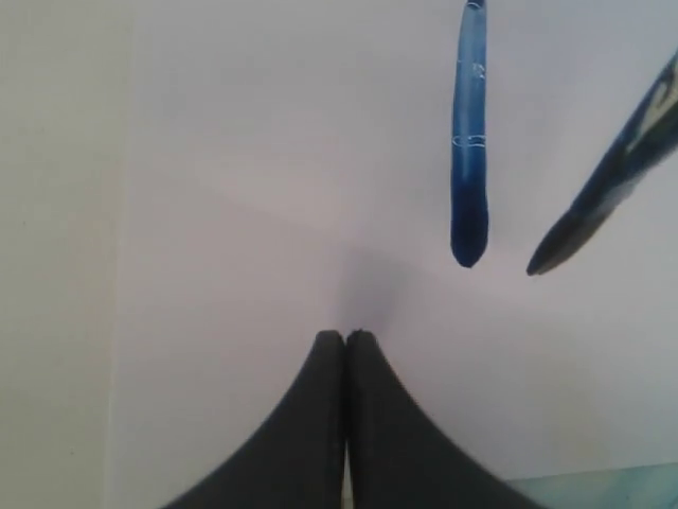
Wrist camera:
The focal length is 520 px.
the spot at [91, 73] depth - 15.6 centimetres
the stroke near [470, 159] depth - 16.9 centimetres
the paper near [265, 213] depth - 15.2 centimetres
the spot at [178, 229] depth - 14.6 centimetres
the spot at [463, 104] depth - 17.6 centimetres
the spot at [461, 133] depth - 17.2 centimetres
